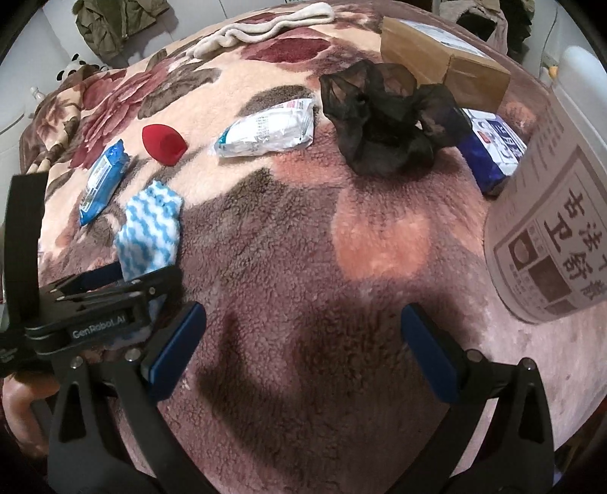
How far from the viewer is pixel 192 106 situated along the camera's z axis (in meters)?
0.257

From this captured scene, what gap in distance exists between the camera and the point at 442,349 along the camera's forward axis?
0.222 ft

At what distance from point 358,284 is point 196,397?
0.411 ft

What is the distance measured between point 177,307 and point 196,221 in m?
0.072

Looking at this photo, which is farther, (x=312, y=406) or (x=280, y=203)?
(x=280, y=203)

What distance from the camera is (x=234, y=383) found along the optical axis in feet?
0.382

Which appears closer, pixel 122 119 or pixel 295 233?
pixel 295 233

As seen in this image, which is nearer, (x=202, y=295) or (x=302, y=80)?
(x=202, y=295)

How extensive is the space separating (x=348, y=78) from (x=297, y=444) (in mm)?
232

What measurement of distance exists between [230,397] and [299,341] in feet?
0.184

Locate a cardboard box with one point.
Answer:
(436, 57)

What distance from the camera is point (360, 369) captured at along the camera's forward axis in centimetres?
10.4

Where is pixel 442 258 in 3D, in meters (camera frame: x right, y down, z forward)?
(0.084, 0.010, 0.119)

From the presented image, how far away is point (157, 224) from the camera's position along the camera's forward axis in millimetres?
176

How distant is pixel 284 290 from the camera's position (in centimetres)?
13.8

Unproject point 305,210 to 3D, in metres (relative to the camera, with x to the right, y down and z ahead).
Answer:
(0.004, -0.021, 0.155)

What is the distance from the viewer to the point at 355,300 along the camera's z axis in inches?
4.83

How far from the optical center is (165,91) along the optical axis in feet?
1.200
